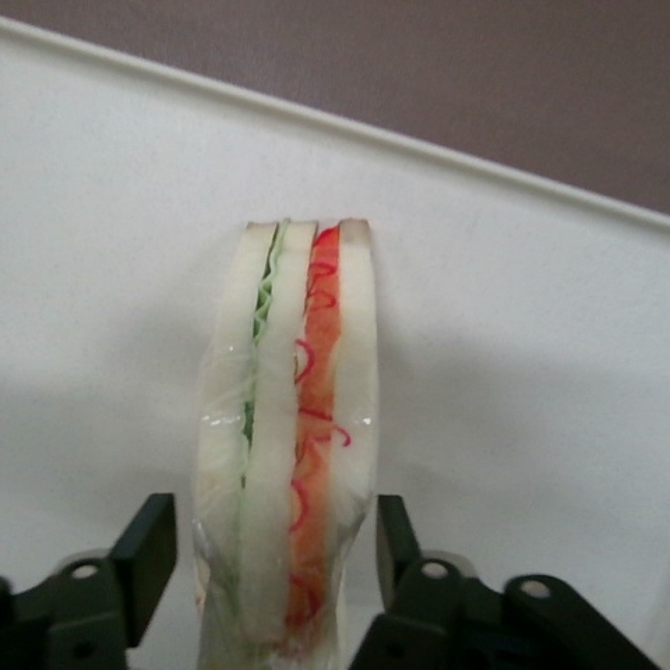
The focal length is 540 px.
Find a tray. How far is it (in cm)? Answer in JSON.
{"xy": [36, 210], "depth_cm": 20.2}
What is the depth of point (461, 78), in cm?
19.4
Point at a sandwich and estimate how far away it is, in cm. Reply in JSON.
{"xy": [288, 447], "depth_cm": 14.1}
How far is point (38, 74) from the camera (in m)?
0.193
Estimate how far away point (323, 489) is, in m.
0.136
